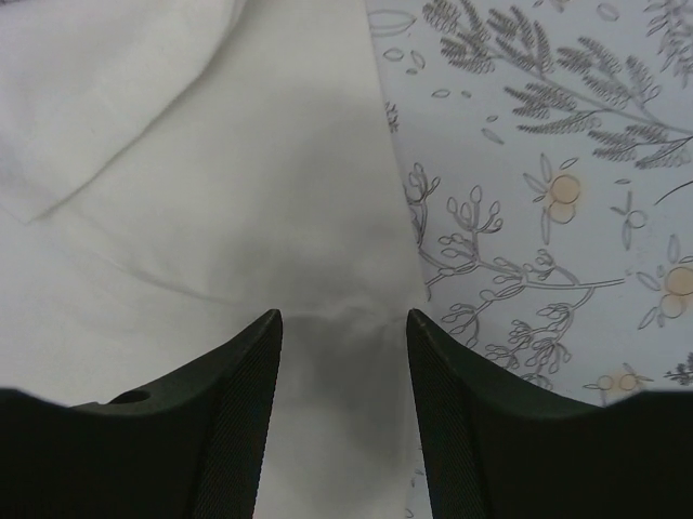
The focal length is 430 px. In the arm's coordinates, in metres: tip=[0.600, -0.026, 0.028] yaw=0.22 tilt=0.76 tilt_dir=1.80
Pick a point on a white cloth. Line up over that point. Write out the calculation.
White cloth: pixel (256, 200)
Spot straight below the gripper: (343, 311)
Error right in the image: about -0.033 m
Error up in the image: about 0.042 m
Image right, in the arm's axes = (cos(yaw), sin(yaw)) = (cos(0.22), sin(0.22)) = (0.976, 0.218)
Image up, in the arm's axes = (-sin(yaw), cos(yaw)) = (-0.218, 0.976)
Move = error right * image right + error up * image up = -0.033 * (0.976, 0.218) + 0.042 * (-0.218, 0.976) = (-0.041, 0.034) m
Goal = tip + move = (0.600, -0.026) + (-0.041, 0.034) = (0.559, 0.008) m
Distance to move = sqrt((-0.041)^2 + 0.034^2) = 0.053 m
Lined up before moving (within 0.02 m)? 0.053 >= 0.02, so no
